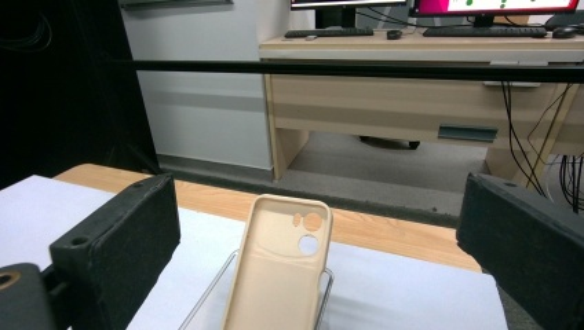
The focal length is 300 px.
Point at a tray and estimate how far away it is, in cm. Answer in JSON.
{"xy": [207, 303], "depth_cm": 32.2}
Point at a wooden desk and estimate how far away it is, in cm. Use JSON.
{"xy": [401, 102], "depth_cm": 128.9}
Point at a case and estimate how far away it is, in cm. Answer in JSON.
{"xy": [278, 268], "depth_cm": 27.1}
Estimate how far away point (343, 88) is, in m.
1.354
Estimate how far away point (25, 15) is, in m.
1.204
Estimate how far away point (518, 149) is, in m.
1.197
